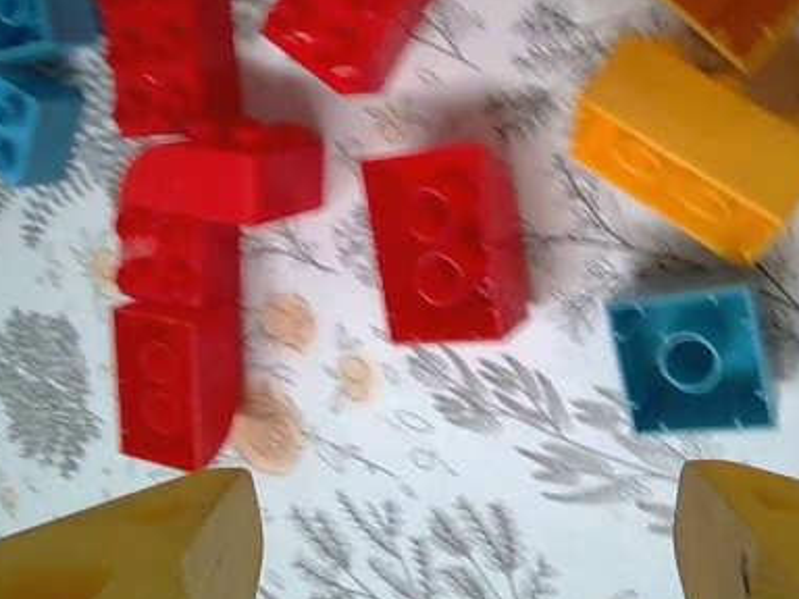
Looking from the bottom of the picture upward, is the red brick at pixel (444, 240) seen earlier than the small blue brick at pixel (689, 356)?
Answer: no
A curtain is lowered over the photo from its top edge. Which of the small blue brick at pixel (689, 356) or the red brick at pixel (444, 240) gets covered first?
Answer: the red brick
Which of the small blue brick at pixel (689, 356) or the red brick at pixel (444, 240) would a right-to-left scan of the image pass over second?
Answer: the red brick
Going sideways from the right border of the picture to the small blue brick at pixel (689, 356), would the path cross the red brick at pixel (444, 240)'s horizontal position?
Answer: no
